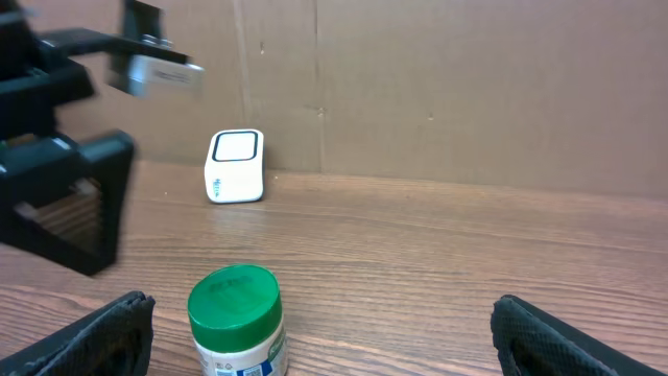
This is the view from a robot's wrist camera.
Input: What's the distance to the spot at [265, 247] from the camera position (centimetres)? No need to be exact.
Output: It's 44 cm away.
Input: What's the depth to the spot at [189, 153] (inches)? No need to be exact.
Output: Somewhere near 28 in.
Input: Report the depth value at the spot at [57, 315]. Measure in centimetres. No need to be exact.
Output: Close to 34 cm.
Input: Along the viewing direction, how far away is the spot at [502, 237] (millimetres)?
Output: Approximately 448 mm.
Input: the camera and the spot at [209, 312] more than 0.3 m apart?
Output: Nope
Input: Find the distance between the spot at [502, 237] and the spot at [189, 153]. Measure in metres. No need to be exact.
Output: About 0.61 m.
